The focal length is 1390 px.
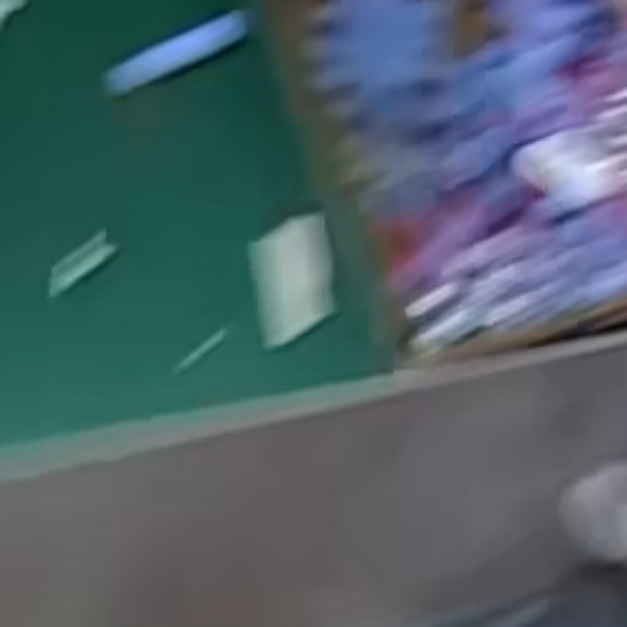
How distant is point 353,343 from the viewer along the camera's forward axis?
2.686 feet

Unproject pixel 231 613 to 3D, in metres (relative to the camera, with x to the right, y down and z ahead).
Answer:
(-0.091, 0.342, 1.650)

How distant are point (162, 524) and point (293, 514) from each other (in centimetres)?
14.7

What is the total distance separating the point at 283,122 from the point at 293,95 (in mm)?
18

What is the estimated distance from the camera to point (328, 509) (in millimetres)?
1627

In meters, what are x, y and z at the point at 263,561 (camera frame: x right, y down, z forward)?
(-0.055, 0.282, 1.639)

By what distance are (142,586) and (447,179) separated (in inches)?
36.92

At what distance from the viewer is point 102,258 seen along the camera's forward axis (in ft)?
2.772

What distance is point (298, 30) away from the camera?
861mm

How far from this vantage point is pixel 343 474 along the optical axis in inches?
63.13

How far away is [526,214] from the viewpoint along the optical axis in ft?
2.529

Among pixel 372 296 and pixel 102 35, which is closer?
pixel 372 296

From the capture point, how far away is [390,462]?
1608 millimetres

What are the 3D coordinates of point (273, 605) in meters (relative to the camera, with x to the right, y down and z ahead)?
(-0.044, 0.336, 1.656)

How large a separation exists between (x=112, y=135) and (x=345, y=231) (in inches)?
7.27

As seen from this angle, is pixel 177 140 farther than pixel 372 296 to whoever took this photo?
Yes

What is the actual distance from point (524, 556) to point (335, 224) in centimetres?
84.6

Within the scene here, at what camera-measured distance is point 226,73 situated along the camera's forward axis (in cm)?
86.7

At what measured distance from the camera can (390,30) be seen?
86.1cm

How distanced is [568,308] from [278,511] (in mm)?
899
